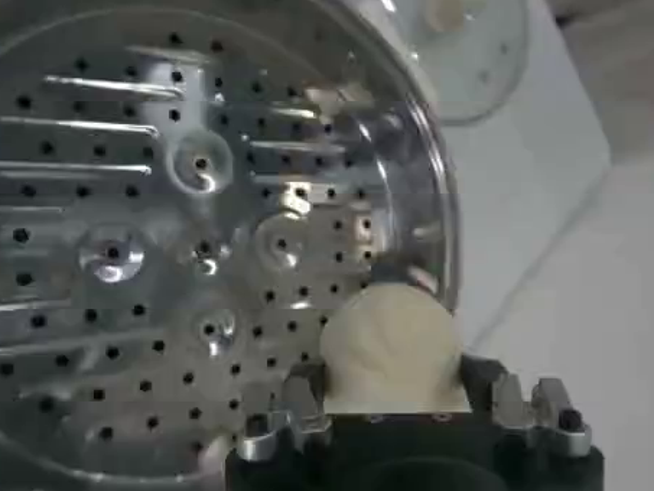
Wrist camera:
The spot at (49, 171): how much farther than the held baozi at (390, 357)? 7.7 cm
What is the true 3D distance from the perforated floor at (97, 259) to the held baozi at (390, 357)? 18.1 cm
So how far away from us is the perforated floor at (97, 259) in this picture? 27.6 cm
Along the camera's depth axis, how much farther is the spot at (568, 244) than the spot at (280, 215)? 31.5 cm
